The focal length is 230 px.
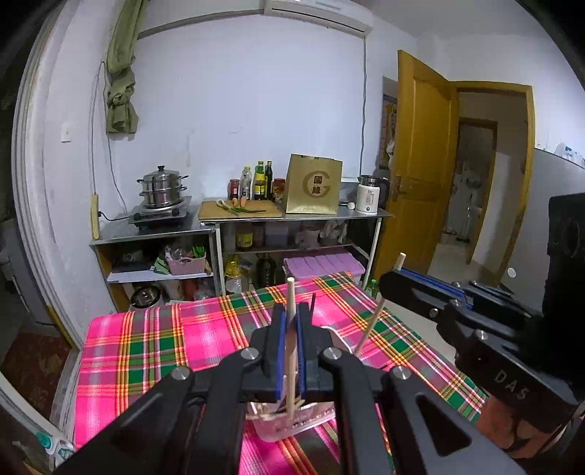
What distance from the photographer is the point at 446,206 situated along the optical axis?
1.708 meters

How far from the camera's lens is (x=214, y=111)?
1.200 metres

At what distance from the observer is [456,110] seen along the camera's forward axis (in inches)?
49.02

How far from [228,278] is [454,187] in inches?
139.30

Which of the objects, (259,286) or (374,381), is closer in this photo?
(374,381)

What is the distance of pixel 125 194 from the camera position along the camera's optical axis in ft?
3.991

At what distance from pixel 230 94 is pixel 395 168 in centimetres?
121.4

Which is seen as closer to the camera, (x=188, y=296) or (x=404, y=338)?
(x=404, y=338)

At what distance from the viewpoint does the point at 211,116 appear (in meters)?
1.207

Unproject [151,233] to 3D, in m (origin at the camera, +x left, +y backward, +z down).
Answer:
(0.683, -0.967, -0.086)

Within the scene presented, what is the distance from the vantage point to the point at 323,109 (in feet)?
4.544

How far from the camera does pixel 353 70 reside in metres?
1.274

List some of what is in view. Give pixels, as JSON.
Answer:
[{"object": "upright chopstick", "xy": [290, 303]}]

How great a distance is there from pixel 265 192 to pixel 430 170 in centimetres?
129.4

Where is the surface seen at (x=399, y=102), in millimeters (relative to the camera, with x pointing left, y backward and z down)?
(-741, -1128, -998)

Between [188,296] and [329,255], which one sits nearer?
[188,296]

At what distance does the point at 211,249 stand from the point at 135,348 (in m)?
0.789

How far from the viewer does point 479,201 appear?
2875 millimetres
